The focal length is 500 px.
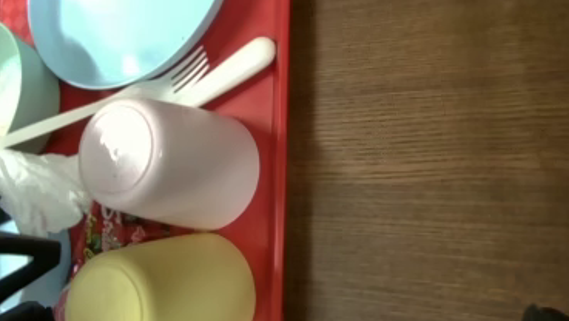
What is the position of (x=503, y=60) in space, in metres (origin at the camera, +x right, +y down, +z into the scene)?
(0.116, -0.053, 0.261)

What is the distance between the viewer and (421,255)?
0.867 ft

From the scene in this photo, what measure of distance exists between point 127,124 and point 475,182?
178 millimetres

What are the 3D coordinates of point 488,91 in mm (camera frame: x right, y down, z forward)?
(107, -36, 261)

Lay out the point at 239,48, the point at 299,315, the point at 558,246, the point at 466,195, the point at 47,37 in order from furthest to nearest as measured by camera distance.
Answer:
the point at 47,37 → the point at 239,48 → the point at 299,315 → the point at 466,195 → the point at 558,246

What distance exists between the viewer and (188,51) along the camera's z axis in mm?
336

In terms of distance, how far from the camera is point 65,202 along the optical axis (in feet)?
1.058

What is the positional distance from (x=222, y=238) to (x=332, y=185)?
75 millimetres

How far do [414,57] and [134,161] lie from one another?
6.34 inches

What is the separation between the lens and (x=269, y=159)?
304mm

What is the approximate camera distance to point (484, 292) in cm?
24.9

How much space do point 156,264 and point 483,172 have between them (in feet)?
0.561

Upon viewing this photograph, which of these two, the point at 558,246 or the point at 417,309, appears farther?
the point at 417,309

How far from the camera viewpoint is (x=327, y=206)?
0.948 feet

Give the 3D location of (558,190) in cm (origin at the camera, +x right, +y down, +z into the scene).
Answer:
(13.4, 1.5, 24.2)

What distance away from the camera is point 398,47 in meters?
0.285

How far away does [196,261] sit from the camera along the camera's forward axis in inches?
10.50

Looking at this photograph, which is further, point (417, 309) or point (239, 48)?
point (239, 48)

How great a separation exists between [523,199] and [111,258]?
0.202 metres

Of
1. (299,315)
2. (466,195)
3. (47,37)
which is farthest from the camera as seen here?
(47,37)

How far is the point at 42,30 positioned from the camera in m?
0.384

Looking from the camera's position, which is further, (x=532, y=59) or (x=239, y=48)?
(x=239, y=48)

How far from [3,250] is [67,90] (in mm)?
164
